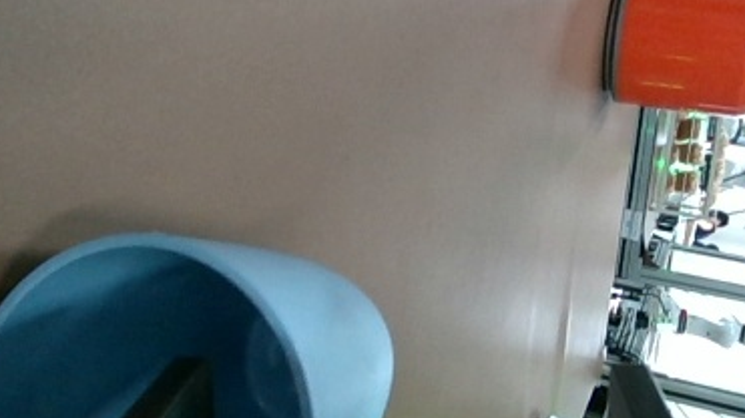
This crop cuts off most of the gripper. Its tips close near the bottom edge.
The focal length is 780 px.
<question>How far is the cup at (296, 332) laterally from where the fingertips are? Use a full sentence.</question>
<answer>In the left-right direction, the cup at (296, 332) is displaced from the claw by 22 mm to the left.</answer>
